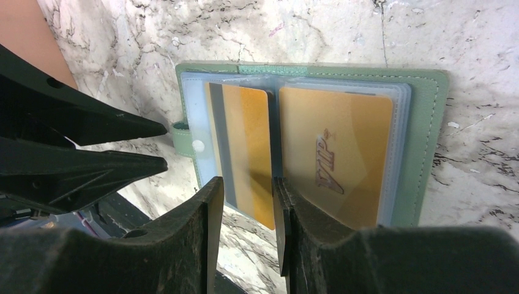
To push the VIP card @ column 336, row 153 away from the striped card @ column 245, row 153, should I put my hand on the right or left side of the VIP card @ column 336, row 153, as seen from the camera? Left.
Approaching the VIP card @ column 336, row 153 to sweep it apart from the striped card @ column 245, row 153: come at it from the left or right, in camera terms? Left.
